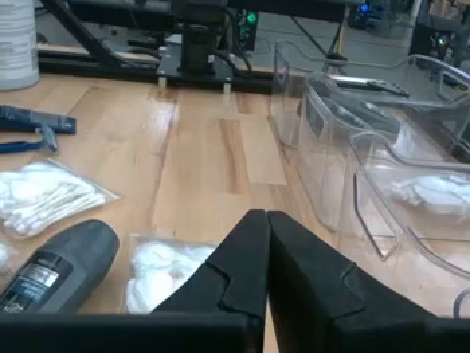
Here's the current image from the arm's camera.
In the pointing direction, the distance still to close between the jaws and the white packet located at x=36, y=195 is 0.230 meters.
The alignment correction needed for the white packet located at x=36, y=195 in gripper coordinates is 0.173 meters to the left and 0.105 meters down.
